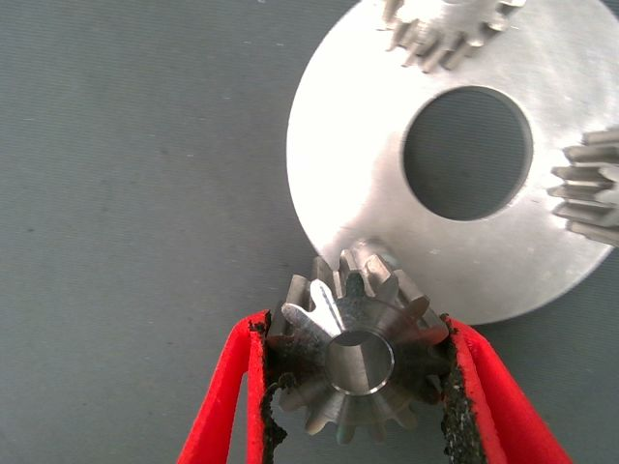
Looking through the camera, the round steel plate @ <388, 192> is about 154 mm away.
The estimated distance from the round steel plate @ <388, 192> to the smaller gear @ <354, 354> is 86 mm.
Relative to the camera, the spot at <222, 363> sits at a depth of 78 mm.
